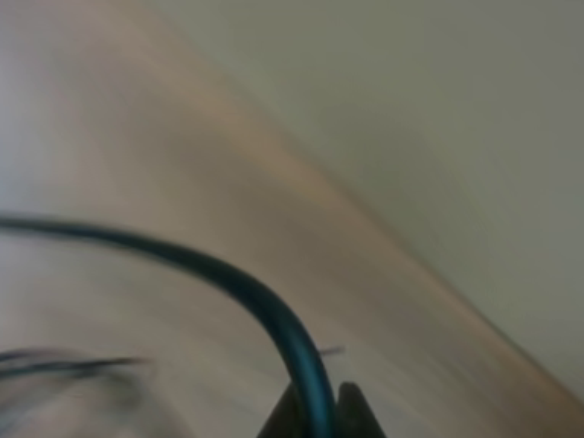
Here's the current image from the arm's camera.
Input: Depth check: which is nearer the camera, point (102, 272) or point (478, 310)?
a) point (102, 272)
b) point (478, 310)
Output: a)
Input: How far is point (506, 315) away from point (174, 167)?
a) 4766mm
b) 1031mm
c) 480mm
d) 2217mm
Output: c)
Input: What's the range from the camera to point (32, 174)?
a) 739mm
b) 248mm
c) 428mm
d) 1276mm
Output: c)
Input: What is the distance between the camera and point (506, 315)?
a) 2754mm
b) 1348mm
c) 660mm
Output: c)
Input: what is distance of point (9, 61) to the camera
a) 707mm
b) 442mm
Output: b)
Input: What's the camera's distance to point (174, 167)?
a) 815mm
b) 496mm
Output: b)
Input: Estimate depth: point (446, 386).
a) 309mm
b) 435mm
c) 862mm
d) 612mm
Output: d)
